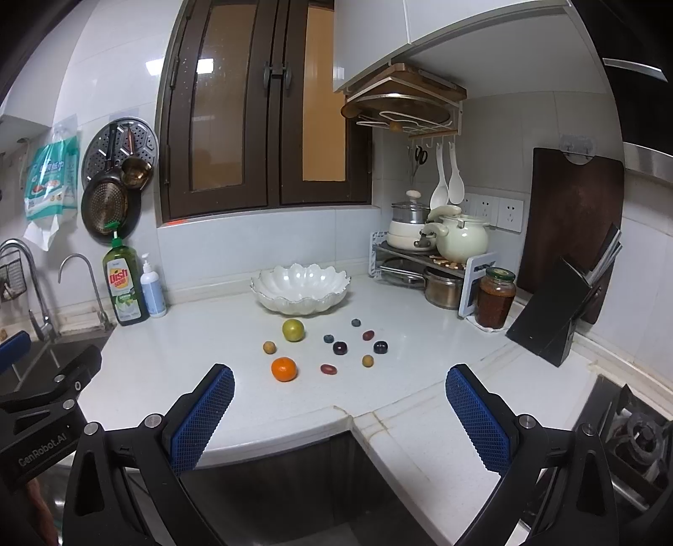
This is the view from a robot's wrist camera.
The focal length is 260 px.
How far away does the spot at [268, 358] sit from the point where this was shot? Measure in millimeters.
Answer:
497mm
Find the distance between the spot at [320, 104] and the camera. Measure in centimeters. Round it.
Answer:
77cm
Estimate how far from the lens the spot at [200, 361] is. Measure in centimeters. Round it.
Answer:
47cm
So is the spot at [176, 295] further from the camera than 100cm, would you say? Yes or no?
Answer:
no
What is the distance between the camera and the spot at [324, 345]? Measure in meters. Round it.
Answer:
0.55m
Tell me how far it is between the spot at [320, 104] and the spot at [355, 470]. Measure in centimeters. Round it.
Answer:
109cm
